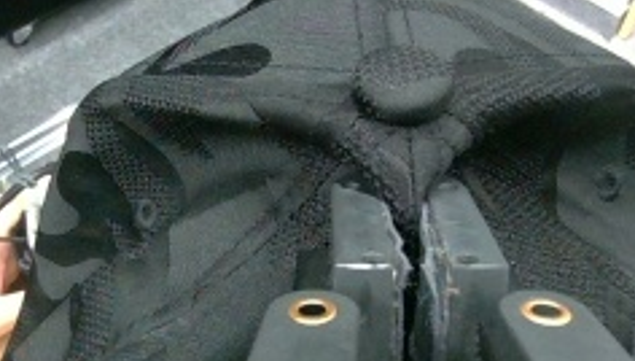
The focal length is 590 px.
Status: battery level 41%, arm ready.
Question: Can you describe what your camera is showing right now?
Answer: A black cap with a camouflage-like pattern and a round button on top fills most of the view, with my dark gripper fingers in front of it.

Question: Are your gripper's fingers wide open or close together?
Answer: They are close together, with only a narrow gap between them.

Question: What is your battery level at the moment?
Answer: My battery level is 41%.

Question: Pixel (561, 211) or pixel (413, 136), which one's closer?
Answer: pixel (413, 136)

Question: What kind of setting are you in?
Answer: Indoors, with a grey floor

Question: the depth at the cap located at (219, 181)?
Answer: ~12.5cm

